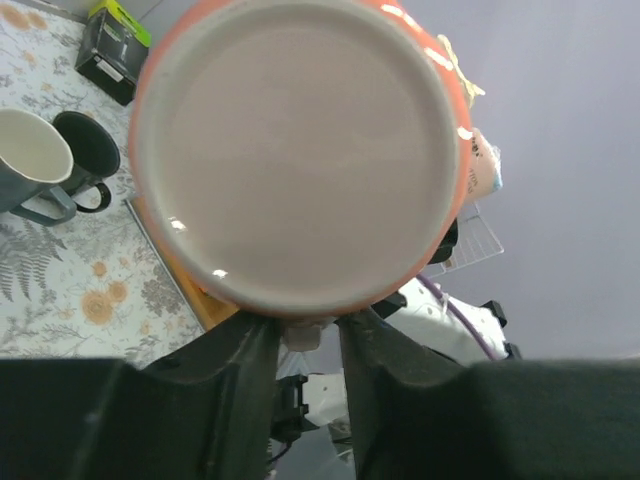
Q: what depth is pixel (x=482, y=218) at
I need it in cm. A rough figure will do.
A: Its depth is about 67 cm.
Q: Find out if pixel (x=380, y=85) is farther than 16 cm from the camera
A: no
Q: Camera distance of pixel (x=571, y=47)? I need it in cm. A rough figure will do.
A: Looks like 63 cm.
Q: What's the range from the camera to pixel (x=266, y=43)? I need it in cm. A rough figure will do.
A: Looks like 8 cm.
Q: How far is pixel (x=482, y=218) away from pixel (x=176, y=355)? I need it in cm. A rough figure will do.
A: They're about 68 cm apart.
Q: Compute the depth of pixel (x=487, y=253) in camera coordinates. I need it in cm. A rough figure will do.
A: The camera is 67 cm from pixel (x=487, y=253).
